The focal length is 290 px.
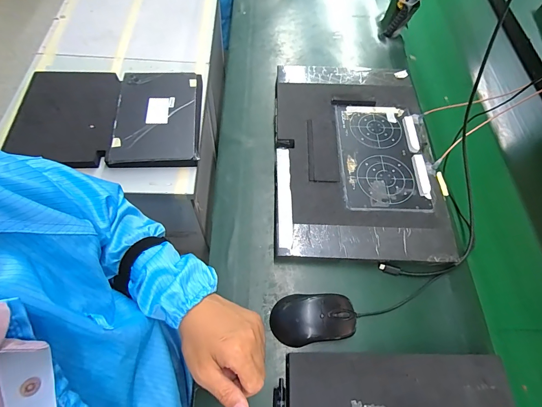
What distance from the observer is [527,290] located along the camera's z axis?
450mm

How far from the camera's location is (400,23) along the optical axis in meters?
0.64

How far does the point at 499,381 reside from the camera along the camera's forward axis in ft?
1.15

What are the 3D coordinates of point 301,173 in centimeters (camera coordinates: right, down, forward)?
(4.8, -4.8, 46.9)

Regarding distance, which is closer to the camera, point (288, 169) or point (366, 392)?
point (366, 392)

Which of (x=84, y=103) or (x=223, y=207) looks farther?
(x=84, y=103)

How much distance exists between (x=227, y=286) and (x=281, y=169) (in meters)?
0.20

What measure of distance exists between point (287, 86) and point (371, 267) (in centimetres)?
36.0

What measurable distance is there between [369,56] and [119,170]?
0.59m

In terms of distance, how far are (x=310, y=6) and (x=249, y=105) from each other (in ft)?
1.19

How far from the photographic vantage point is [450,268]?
0.43 m

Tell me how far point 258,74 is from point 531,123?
1.881 ft

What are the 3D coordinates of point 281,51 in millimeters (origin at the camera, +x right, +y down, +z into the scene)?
(24, -329, 638)

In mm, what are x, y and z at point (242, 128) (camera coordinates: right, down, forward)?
(-51, -137, 538)

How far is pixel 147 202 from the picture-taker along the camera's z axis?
2.029 ft

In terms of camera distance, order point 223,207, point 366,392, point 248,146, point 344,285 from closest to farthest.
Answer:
point 366,392, point 344,285, point 223,207, point 248,146

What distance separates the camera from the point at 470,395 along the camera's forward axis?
0.34m

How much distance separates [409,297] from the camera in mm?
416

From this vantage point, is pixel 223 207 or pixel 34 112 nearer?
pixel 223 207

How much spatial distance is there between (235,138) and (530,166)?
64.9 cm

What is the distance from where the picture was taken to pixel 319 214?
0.44 m

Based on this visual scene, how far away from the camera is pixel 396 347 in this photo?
0.38 meters

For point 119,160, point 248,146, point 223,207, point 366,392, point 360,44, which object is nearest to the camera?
point 366,392
